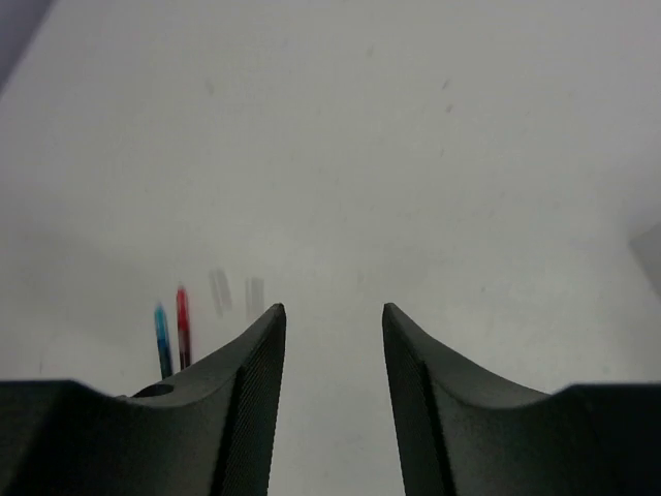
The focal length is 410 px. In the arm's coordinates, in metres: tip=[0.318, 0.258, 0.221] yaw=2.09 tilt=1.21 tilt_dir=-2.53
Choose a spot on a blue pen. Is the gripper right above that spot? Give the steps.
Blue pen: pixel (159, 315)
Going straight down, the gripper lands at: (395, 351)
Gap right in the picture ~ -0.227 m
Gap up in the picture ~ 0.038 m
Picture right, in the arm's axes = (cos(yaw), sin(yaw)) = (cos(2.09), sin(2.09)) = (-0.496, 0.868)
Picture up, in the arm's axes = (-sin(yaw), cos(yaw)) = (-0.868, -0.496)
Move = gap right * picture right + gap up * picture up = -0.227 * (-0.496, 0.868) + 0.038 * (-0.868, -0.496) = (0.080, -0.216) m
Goal = tip + move = (0.318, 0.258) + (0.080, -0.216) = (0.398, 0.042) m
Length of the move = sqrt(0.080**2 + (-0.216)**2) = 0.230 m
Lined up (within 0.02 m)? 0.230 >= 0.02, so no
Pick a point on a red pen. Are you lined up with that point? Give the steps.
Red pen: pixel (182, 299)
Going straight down, the gripper lands at: (395, 351)
Gap right in the picture ~ -0.204 m
Gap up in the picture ~ 0.053 m
Picture right, in the arm's axes = (cos(yaw), sin(yaw)) = (cos(2.09), sin(2.09)) = (-0.496, 0.868)
Picture up, in the arm's axes = (-sin(yaw), cos(yaw)) = (-0.868, -0.496)
Move = gap right * picture right + gap up * picture up = -0.204 * (-0.496, 0.868) + 0.053 * (-0.868, -0.496) = (0.055, -0.203) m
Goal = tip + move = (0.318, 0.258) + (0.055, -0.203) = (0.373, 0.055) m
Length of the move = sqrt(0.055**2 + (-0.203)**2) = 0.210 m
Lined up (within 0.02 m)? 0.210 >= 0.02, so no
